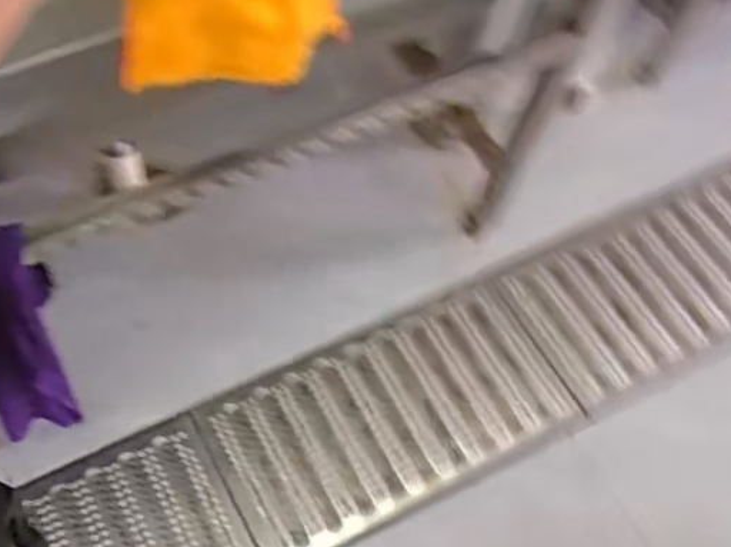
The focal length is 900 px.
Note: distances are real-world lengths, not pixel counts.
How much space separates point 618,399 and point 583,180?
381 millimetres

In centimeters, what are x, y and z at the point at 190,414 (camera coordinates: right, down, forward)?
(-27.0, 21.8, 135.5)

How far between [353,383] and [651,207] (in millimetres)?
607

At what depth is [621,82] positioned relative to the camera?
175.4cm

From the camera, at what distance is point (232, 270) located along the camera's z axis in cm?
155.5

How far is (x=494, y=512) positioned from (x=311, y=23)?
0.818m

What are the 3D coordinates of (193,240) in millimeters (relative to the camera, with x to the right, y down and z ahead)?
(-298, -57, 1528)

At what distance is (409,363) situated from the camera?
1.468 meters

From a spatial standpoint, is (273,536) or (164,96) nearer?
(164,96)

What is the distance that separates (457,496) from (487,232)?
18.69 inches

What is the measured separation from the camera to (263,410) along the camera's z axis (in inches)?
54.66

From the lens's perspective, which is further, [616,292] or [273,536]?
[616,292]

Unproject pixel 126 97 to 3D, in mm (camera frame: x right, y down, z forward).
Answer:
(-270, -198, 990)

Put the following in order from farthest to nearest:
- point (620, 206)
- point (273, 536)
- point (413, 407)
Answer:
1. point (620, 206)
2. point (413, 407)
3. point (273, 536)

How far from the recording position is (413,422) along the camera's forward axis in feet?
4.707

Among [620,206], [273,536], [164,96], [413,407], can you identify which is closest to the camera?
[164,96]

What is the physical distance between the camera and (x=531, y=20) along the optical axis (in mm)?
1630

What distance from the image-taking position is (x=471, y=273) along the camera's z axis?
1607 mm

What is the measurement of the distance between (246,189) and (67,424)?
498mm

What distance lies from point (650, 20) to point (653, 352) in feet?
1.853

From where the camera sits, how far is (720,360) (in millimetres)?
1511

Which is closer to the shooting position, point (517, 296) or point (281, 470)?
point (281, 470)

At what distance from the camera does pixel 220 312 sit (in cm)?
154.0
